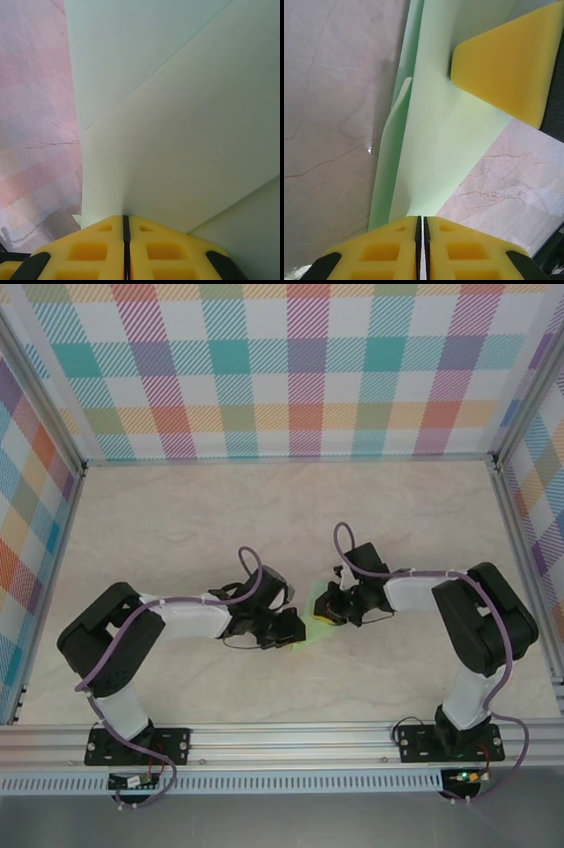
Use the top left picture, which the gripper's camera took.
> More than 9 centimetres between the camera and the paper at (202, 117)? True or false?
False
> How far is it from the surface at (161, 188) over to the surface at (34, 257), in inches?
It's about 1.6 inches.
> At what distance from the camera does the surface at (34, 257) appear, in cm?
It's roughly 5.9 centimetres from the lens.
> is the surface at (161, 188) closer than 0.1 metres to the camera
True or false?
True
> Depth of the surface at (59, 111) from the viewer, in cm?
It's roughly 9.6 centimetres from the lens.
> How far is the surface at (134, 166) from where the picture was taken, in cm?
Roughly 7.7 centimetres from the viewpoint.
